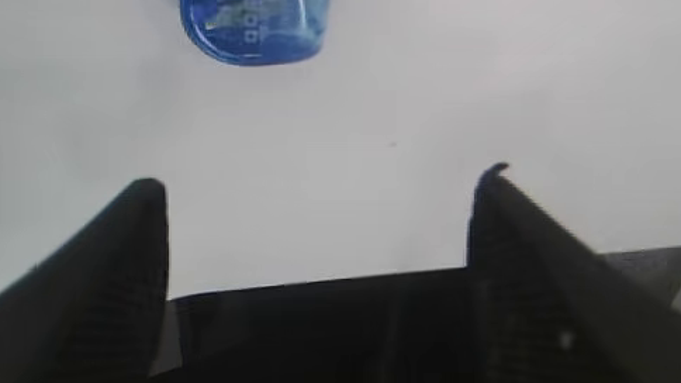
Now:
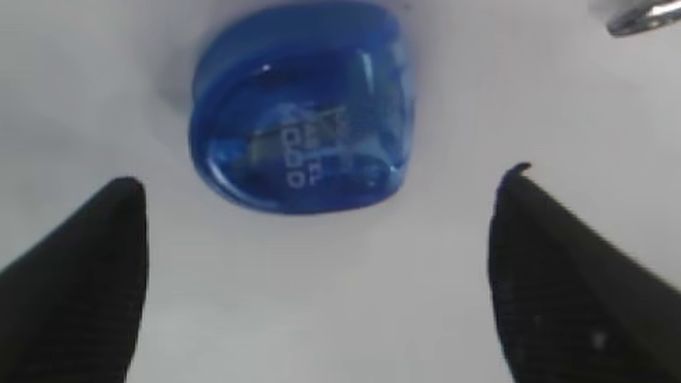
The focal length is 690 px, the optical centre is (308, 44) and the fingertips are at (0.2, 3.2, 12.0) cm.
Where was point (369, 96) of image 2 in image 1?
out of view
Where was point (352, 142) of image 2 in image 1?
[288, 14]
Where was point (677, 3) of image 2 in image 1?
out of view
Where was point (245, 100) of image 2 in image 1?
out of view
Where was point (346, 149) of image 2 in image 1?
[284, 18]
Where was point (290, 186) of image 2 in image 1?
[246, 41]
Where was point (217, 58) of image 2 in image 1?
out of view
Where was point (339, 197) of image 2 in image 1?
[278, 54]
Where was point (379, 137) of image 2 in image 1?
[305, 13]
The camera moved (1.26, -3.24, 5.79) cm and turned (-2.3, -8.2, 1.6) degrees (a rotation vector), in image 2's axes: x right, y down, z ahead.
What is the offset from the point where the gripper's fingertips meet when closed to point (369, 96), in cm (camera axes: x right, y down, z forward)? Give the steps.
Match in image 1: out of view, so can't triangulate
Depth: about 11.6 cm
Right of the camera = (x - centre x) * depth / focal length = (369 - 308) * 11.6 / 690 = 1.0 cm
Down from the camera = (y - centre y) * depth / focal length = (96 - 44) * 11.6 / 690 = 0.9 cm
From the fingertips = (right, down, depth) - fingertips = (1.0, 0.9, 11.6) - (0.2, 3.2, 12.0) = (0.8, -2.3, -0.4) cm
Would closing now pinch that exact spot? no
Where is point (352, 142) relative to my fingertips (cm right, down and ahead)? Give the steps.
Match in image 1: (288, 14)
Lens distortion: small
Without the rotation = (288, 14) rotated by (2.3, 8.2, -1.6) degrees = (386, -15)
Disparity in y = -15 - 142 = -157 px
Pixels from centre = -15 - 44 = -59 px
Depth = (focal length * move down - pixels from centre * move ahead) / disparity = (690 * (-3.24) - (-59) * 5.79) / (-157) = (-2235.6 - (-341.61)) / (-157) = -1893.99 / (-157) = 12.1 cm
Right of the camera = (x - centre x) * depth / focal length = (352 - 308) * 12.1 / 690 = 0.8 cm
Down from the camera = (y - centre y) * depth / focal length = (142 - 44) * 12.1 / 690 = 1.7 cm
From the fingertips = (right, down, depth) - fingertips = (0.8, 1.7, 12.1) - (0.2, 3.2, 12.0) = (0.6, -1.5, 0.1) cm
Would closing now pinch that exact spot? maybe
